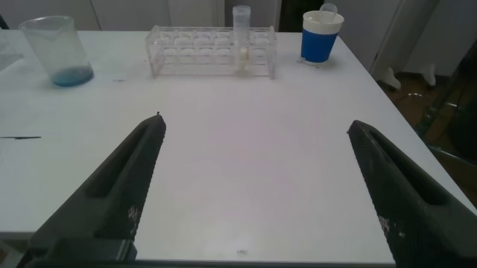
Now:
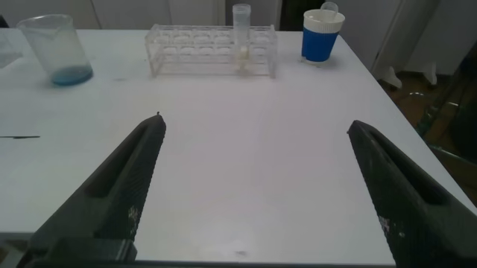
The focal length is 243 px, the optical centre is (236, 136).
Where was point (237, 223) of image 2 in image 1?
[237, 223]
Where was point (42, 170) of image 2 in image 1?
[43, 170]
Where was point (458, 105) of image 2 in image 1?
[457, 106]
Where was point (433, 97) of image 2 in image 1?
[432, 97]
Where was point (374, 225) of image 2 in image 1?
[373, 225]
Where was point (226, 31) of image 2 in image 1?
[226, 32]
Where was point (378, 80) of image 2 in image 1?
[377, 80]
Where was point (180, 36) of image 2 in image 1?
[180, 37]
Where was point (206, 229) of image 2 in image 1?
[207, 229]
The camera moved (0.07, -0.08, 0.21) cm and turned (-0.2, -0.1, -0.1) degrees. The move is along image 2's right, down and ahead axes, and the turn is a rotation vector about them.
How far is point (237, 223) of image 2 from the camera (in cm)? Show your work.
In image 1: (237, 223)
Lens distortion: small
Corrected for the turn = (237, 223) rotated by (0.2, 0.1, 0.1) degrees = (237, 222)
Disparity in y = 222 − 223 = -1 px, too small to triangulate
Depth by eye ≈ 25.7 cm
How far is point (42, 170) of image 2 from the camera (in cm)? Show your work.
In image 1: (43, 170)
Lens distortion: small
Corrected for the turn = (43, 170) rotated by (0.2, 0.1, 0.1) degrees = (44, 169)
Disparity in x = 44 − 42 = 2 px, too small to triangulate
Depth by eye ≈ 30.5 cm
